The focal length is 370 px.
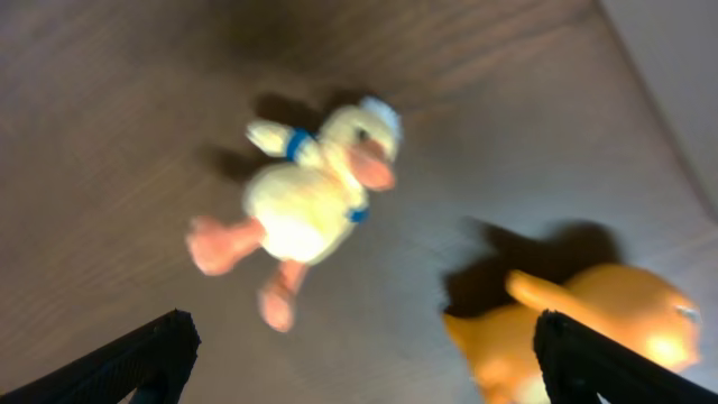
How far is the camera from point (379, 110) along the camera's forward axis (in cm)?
23.6

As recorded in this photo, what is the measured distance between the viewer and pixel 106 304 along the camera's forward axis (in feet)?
1.054

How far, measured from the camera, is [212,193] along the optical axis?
0.286m

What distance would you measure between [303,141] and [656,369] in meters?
0.193

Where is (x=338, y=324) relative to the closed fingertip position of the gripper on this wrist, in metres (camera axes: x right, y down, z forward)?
(-0.018, 0.066, 0.201)

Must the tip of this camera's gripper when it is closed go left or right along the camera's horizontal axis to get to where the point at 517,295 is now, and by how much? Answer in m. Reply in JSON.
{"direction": "right", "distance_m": 0.098}

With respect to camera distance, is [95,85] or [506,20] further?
[95,85]

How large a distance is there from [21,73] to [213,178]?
0.573 feet

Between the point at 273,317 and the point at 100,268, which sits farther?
the point at 100,268

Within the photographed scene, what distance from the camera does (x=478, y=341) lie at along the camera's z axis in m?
0.235

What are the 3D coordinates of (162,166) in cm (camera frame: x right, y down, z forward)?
(-15.8, -2.9, 28.7)

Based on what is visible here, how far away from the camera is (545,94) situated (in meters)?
0.243

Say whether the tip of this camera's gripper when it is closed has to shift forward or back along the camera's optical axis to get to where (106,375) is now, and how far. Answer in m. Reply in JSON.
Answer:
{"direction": "back", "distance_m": 0.031}

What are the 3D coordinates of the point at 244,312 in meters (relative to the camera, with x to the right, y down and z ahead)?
(-0.099, 0.092, 0.305)

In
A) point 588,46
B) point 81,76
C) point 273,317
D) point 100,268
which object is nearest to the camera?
point 273,317

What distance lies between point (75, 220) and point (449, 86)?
0.324 m

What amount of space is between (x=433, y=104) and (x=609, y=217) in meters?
0.147

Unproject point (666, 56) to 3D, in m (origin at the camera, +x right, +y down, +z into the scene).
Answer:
(0.195, -0.093, 0.230)

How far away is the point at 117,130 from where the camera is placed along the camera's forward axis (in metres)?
0.286

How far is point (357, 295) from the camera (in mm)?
289

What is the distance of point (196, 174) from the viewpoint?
0.285m

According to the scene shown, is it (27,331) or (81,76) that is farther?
(27,331)

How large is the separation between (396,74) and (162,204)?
0.693ft

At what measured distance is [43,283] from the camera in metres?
0.325

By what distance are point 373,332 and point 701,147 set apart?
0.264m

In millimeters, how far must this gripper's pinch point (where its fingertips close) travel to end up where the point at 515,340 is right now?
167

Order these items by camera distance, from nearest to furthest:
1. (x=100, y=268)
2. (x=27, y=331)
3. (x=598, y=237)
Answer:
(x=598, y=237)
(x=100, y=268)
(x=27, y=331)
